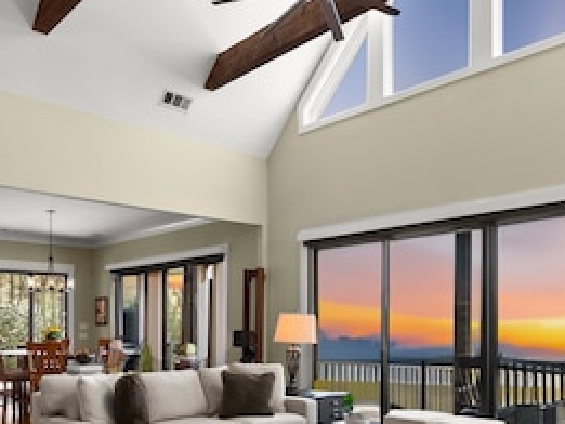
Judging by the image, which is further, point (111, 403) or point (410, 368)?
point (410, 368)

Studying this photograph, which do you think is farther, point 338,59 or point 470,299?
point 338,59

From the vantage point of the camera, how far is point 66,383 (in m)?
4.42

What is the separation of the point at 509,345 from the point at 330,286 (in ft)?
7.63

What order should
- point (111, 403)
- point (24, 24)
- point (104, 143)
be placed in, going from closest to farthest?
point (111, 403)
point (24, 24)
point (104, 143)

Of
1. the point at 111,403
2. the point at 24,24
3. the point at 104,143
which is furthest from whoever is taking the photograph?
the point at 104,143

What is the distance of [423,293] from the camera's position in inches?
254

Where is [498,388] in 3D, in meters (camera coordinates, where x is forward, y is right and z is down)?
(5.60, 2.07, 1.71)

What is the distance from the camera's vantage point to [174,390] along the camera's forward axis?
16.1ft

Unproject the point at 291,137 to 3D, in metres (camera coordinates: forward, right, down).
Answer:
(7.90, 0.10, -0.90)

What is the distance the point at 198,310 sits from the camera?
9101mm

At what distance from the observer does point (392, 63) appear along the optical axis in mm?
7080

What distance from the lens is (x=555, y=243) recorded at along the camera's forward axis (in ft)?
19.0

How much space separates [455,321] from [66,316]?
26.0 ft

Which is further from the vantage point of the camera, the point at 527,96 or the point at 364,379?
the point at 364,379

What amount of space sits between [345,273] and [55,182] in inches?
135

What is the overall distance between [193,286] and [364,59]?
4181mm

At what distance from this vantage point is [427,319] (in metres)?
6.37

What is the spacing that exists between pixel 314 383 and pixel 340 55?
3964 millimetres

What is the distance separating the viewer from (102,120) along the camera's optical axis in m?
6.55

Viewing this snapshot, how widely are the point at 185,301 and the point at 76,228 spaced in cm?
224

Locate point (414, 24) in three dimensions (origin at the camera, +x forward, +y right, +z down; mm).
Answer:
(6951, 1422, -1967)

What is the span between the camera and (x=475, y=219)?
5.96 metres
